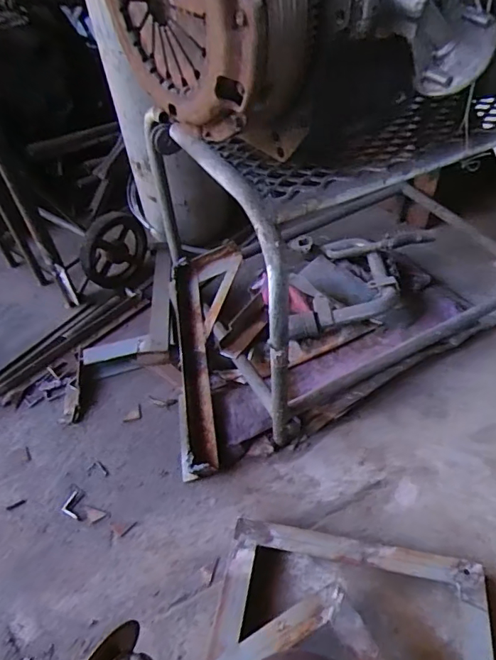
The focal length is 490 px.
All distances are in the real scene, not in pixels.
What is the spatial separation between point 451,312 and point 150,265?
28.70 inches

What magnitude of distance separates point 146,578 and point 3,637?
0.230 metres

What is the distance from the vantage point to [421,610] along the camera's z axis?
711mm

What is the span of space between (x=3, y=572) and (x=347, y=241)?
95.6 centimetres

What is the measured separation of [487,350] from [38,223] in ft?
3.212

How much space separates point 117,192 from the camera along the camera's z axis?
1.509 metres

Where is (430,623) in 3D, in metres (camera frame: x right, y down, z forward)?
(0.260, 0.420, 0.700)

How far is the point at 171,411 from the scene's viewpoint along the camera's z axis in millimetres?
967

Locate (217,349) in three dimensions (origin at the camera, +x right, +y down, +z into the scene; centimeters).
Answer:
(-6.5, 4.1, 103.5)

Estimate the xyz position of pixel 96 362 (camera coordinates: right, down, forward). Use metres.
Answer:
(-0.322, 0.069, 1.042)

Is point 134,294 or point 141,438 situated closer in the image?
point 141,438

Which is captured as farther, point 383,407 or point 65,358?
point 65,358

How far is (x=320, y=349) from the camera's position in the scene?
3.293 ft

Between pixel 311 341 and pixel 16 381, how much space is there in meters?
0.680

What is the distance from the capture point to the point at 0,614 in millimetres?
781

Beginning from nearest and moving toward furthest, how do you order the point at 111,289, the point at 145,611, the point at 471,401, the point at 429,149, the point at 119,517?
1. the point at 429,149
2. the point at 145,611
3. the point at 119,517
4. the point at 471,401
5. the point at 111,289

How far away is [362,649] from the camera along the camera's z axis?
0.605m

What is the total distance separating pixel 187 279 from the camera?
40.98 inches

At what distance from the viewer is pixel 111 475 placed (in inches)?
35.85

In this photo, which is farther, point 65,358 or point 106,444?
point 65,358

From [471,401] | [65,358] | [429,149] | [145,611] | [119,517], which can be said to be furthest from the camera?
[65,358]

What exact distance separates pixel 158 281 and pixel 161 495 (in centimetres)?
47.8

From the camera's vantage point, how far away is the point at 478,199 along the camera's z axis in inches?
50.23
